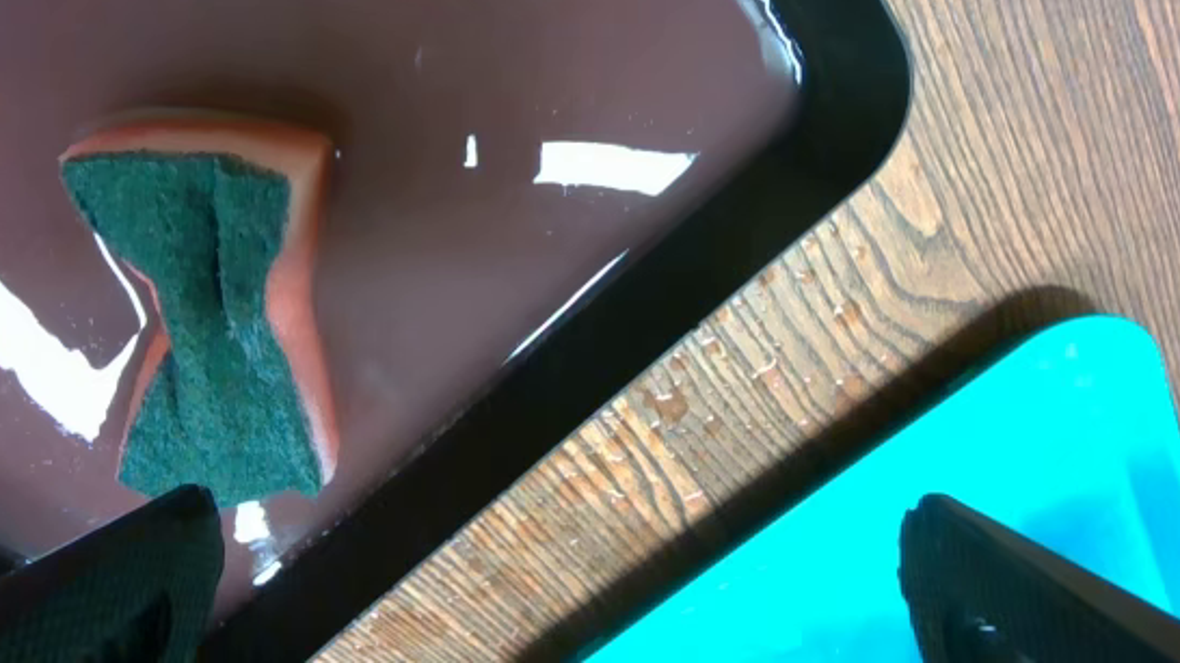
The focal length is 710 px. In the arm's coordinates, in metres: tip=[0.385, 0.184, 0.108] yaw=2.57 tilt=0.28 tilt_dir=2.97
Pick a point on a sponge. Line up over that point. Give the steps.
Sponge: pixel (197, 188)
Going straight down, the gripper lands at: (458, 265)
Gap right in the image ≈ -0.056 m
Gap up in the image ≈ 0.030 m
Image right, in the arm's axes = (cos(yaw), sin(yaw)) = (cos(2.57), sin(2.57)) = (-0.841, 0.541)
Image up, in the arm's axes = (-sin(yaw), cos(yaw)) = (-0.541, -0.841)
Move = gap right × image right + gap up × image up = -0.056 × (-0.841, 0.541) + 0.030 × (-0.541, -0.841) = (0.031, -0.056) m
Target = tip + move = (0.385, 0.184) + (0.031, -0.056) = (0.416, 0.128) m
Length of the move = √(0.031² + (-0.056)²) = 0.064 m
Lined up before moving (within 0.02 m)? 0.064 ≥ 0.02, so no
